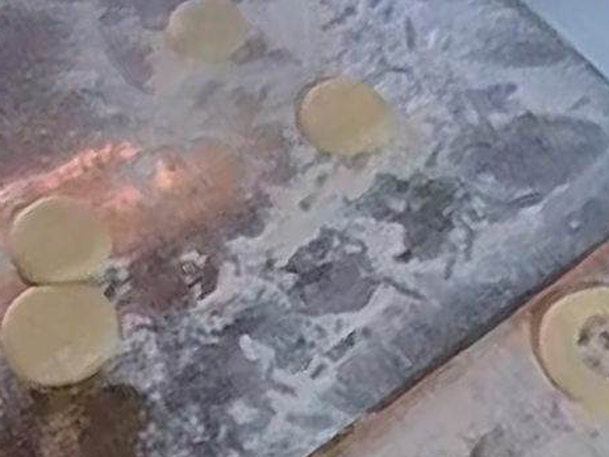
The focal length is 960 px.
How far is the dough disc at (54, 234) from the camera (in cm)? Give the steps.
Edge pixels: (8, 241), (112, 241)
Actual size ≈ 6.3 cm
Apparent size = 112 − 8 = 104 px
Depth = focal length × actual size ÷ apparent size = 960 × 6.3 ÷ 104 = 58.2 cm
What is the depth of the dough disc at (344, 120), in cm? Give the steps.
Edge pixels: (295, 115), (392, 115)
Actual size ≈ 6.5 cm
Apparent size = 392 − 295 = 97 px
Depth = focal length × actual size ÷ apparent size = 960 × 6.5 ÷ 97 = 64.3 cm
